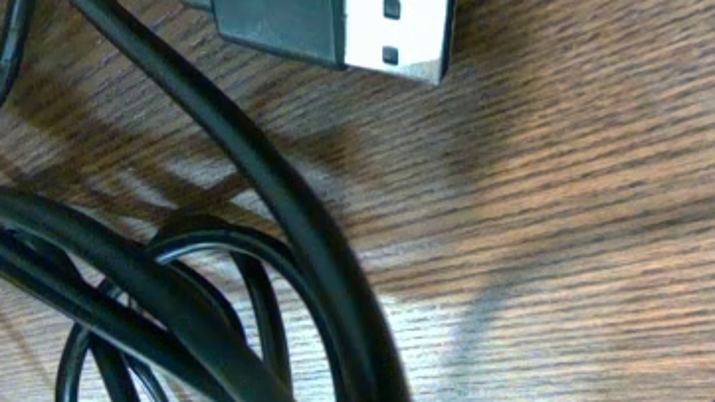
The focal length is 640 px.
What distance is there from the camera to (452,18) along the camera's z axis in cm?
7.7

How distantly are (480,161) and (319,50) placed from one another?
0.088ft

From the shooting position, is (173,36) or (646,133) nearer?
(646,133)

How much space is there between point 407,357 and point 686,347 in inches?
1.92

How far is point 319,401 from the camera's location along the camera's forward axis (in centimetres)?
14.2

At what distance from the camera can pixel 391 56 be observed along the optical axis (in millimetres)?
80

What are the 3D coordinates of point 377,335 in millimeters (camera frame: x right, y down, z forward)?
(2, 14, 66)

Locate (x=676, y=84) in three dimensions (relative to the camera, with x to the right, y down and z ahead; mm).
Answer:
(36, -13, 72)

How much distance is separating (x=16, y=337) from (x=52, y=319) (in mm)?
26

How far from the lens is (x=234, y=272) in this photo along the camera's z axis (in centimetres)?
12.5

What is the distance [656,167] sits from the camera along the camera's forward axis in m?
0.079

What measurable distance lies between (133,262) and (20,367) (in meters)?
0.147

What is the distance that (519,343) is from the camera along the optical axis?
10.7 centimetres

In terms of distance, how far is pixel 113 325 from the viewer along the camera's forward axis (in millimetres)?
82

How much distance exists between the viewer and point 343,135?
96mm

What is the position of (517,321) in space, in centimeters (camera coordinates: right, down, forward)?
(2.6, 2.0, 10.4)

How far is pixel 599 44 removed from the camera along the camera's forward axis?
0.073m

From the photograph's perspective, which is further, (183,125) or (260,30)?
(183,125)

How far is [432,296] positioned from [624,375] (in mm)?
33

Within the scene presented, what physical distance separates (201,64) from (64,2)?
24 millimetres

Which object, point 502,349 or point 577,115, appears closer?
point 577,115
